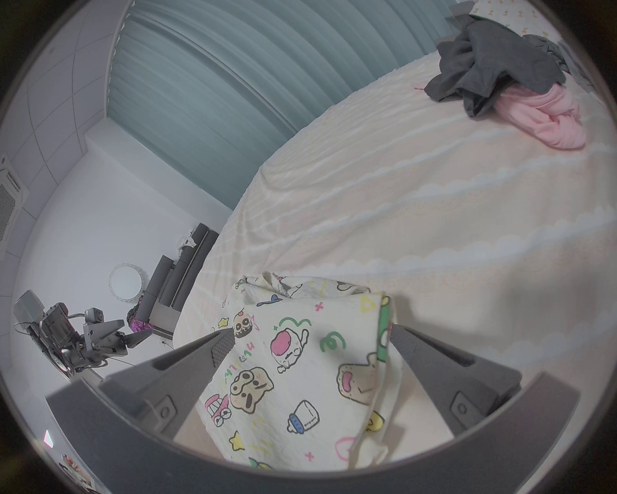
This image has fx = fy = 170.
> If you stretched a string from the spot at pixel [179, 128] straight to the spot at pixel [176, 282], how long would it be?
1.813 meters
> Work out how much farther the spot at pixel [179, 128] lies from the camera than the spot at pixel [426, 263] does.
1.166 meters
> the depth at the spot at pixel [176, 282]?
1.737 meters
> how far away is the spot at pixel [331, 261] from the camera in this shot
0.198 meters
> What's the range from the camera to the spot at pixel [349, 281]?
0.166 meters
